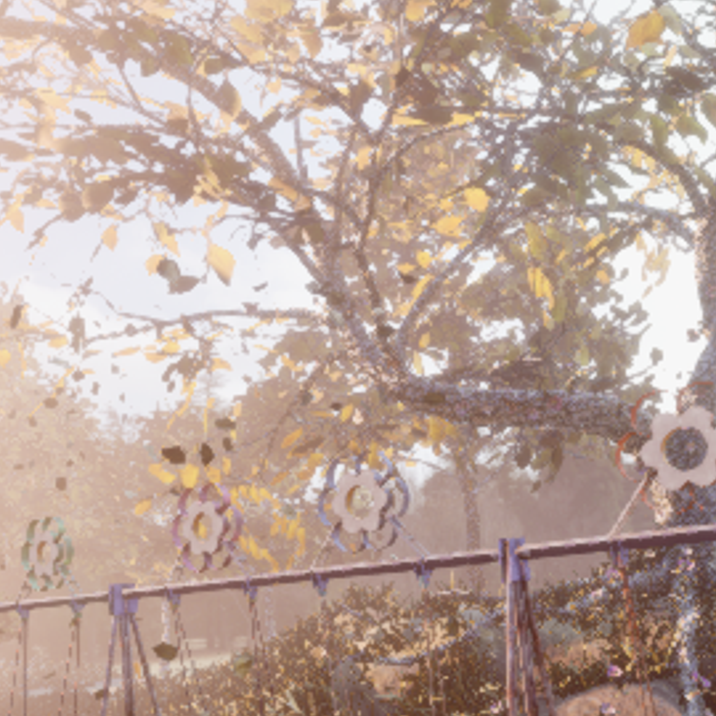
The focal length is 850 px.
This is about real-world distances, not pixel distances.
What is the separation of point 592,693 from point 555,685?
2.57ft

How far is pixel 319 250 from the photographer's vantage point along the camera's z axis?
83.7ft

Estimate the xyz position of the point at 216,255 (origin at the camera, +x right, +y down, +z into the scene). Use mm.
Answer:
(-3537, -2386, 21547)

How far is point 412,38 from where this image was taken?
20265mm

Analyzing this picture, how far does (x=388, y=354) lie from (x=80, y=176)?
9292 millimetres

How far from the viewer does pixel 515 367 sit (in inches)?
1062

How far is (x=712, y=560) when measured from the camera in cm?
2123

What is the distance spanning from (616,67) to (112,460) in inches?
2093

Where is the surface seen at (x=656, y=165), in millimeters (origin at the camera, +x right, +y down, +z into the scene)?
(11779, -7310, 35224)

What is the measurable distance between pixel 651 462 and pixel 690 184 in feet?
59.8

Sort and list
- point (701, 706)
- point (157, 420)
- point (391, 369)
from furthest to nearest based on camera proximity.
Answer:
point (157, 420) → point (391, 369) → point (701, 706)

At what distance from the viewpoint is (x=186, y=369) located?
29.1 meters

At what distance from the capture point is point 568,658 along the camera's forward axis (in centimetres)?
1836

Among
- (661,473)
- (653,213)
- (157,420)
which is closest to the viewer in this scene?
(661,473)

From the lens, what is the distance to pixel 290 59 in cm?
2227

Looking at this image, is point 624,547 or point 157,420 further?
point 157,420

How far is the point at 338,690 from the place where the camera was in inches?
677

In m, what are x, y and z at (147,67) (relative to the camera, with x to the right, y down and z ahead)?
(-3.52, -4.71, 14.86)

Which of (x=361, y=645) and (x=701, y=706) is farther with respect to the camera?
(x=361, y=645)

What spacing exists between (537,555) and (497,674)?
1149cm

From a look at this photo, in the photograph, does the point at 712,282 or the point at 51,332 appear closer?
the point at 712,282

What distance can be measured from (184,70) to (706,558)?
18.7 m

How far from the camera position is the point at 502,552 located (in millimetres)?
8109
